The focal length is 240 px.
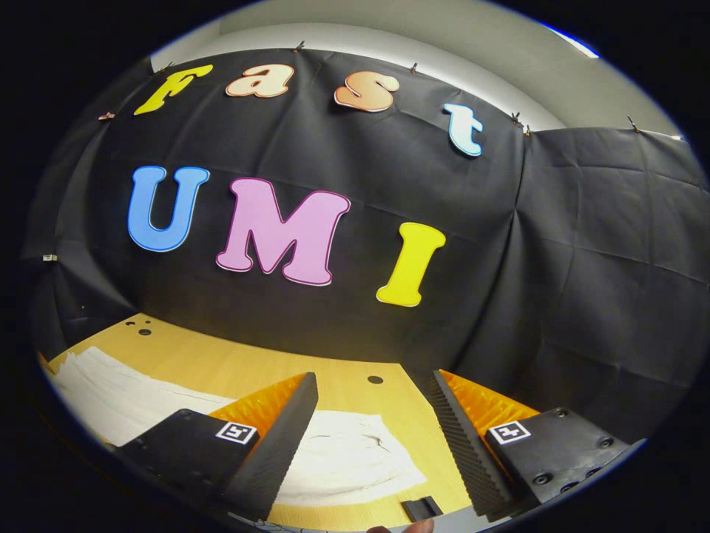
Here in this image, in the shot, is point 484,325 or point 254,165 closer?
point 254,165

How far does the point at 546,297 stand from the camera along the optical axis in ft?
2.306

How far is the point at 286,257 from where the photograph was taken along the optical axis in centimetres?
77.1

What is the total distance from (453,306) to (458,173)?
62.9 centimetres

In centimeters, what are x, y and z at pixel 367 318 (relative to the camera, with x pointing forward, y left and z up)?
(86.9, -4.7, -22.1)

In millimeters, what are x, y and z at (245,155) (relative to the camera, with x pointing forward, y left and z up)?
(666, 381, 426)

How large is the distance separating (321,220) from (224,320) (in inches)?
21.70

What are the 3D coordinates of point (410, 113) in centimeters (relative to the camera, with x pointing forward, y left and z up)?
(72.9, -20.3, 68.1)

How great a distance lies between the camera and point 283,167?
0.700m

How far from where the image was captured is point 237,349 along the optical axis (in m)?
0.764

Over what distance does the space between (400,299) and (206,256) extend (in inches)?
28.66

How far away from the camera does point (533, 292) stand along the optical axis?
0.757 metres

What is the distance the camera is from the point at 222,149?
638 millimetres

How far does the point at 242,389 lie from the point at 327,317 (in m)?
0.421

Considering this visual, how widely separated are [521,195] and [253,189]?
1.135 meters

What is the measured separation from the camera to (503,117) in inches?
32.68

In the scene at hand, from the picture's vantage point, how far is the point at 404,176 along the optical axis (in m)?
0.777

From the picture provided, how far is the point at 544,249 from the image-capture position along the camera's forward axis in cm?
74.6

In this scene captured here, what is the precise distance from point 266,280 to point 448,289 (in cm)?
69.7

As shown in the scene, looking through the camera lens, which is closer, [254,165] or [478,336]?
[254,165]
